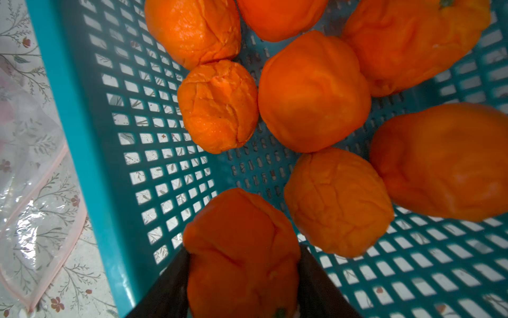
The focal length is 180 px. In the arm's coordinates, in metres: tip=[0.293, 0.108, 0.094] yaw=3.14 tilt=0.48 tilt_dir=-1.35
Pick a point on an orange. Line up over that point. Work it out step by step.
Orange: at (242, 274)
Going straight down, the gripper lands at: (247, 257)
Gap right in the image ≈ 0.001 m
Gap up in the image ≈ 0.007 m, ignoring height (the point only appears below the landing spot because of the viewpoint)
Image right, in the arm's axes = (cos(yaw), sin(yaw)) = (cos(3.14), sin(3.14)) = (-1.000, 0.002)
Image up, in the arm's axes = (-sin(yaw), cos(yaw)) = (-0.002, -1.000)
Move = gap right × image right + gap up × image up = 0.001 × (-1.000, 0.002) + 0.007 × (-0.002, -1.000) = (-0.001, -0.007) m
Target = tip + move = (0.293, 0.108) + (-0.001, -0.007) = (0.292, 0.101) m
Length of the move = √((-0.001)² + (-0.007)²) = 0.007 m
Lined up before moving (within 0.02 m)? 0.007 < 0.02, so yes
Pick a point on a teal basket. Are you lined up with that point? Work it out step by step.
Teal basket: at (77, 115)
Going straight down, the gripper lands at: (247, 257)
Gap right in the image ≈ -0.077 m
Gap up in the image ≈ 0.068 m
Image right, in the arm's axes = (cos(yaw), sin(yaw)) = (cos(3.14), sin(3.14)) = (-1.000, 0.002)
Image up, in the arm's axes = (-sin(yaw), cos(yaw)) = (-0.002, -1.000)
Move = gap right × image right + gap up × image up = -0.077 × (-1.000, 0.002) + 0.068 × (-0.002, -1.000) = (0.077, -0.068) m
Target = tip + move = (0.293, 0.108) + (0.077, -0.068) = (0.370, 0.040) m
Length of the move = √(0.077² + (-0.068)²) = 0.103 m
Lined up (within 0.02 m)? 0.103 ≥ 0.02, so no
